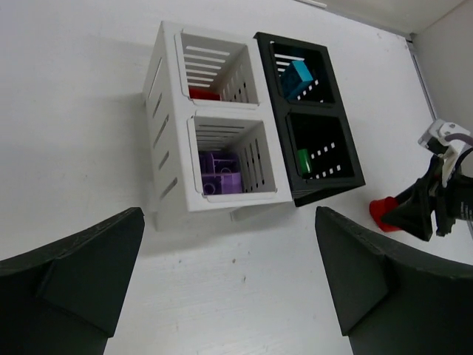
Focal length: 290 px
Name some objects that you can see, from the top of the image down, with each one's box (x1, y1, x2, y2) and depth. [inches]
- white plastic bin: [143, 22, 292, 229], 15.1 in
- black plastic bin: [254, 33, 365, 206], 14.7 in
- blue block: [280, 61, 314, 99], 14.5 in
- red block: [189, 87, 220, 101], 14.9 in
- green cylinder: [298, 149, 313, 175], 15.0 in
- purple plastic object: [201, 152, 240, 174], 13.0 in
- purple plastic object: [202, 173, 242, 195], 11.8 in

